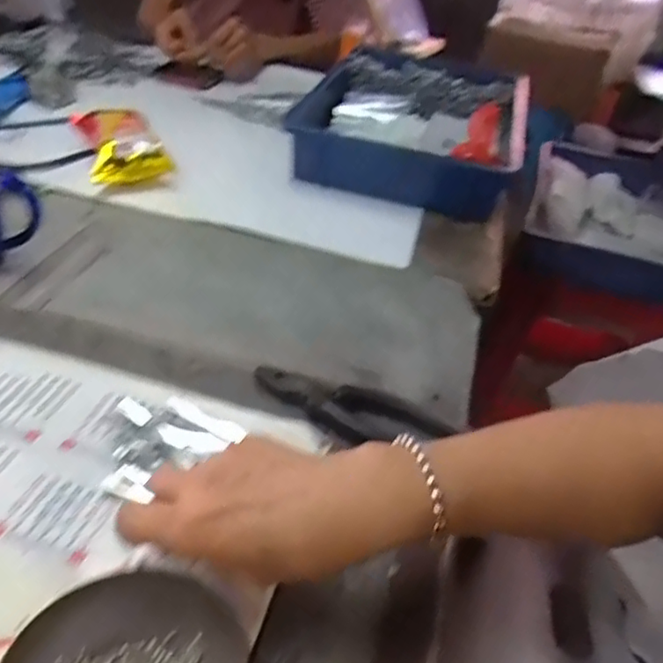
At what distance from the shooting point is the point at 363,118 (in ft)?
3.175

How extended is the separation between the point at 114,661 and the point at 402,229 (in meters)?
0.650

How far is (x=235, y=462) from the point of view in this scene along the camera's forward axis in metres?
0.326

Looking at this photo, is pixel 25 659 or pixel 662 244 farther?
pixel 662 244

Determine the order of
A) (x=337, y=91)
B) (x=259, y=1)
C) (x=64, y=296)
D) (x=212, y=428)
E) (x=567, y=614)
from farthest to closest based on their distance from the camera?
(x=259, y=1) > (x=337, y=91) > (x=567, y=614) > (x=64, y=296) > (x=212, y=428)

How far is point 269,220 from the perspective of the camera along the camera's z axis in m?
1.173

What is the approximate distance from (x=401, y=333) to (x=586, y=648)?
655 millimetres

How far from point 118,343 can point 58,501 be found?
6.20 inches

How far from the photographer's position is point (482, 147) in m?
0.844

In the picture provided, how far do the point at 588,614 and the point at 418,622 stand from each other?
0.695 meters

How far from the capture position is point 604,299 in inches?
41.87

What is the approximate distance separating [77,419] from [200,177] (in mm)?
830

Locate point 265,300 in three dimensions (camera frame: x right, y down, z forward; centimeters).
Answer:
(-6.2, -3.0, 59.4)

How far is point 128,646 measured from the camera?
0.321m

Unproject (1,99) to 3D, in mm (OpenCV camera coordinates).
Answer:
(-464, -326, 884)

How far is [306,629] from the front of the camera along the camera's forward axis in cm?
34.7

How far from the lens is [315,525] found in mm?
306

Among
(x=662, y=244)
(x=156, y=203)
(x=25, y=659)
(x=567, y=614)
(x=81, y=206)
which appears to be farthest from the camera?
(x=662, y=244)

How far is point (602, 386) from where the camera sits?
81.8cm

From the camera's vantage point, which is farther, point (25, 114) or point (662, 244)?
point (662, 244)

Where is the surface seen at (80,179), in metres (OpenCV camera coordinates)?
(-0.293, -0.177, 0.735)

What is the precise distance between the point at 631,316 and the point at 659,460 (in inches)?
32.64

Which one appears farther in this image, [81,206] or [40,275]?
[81,206]
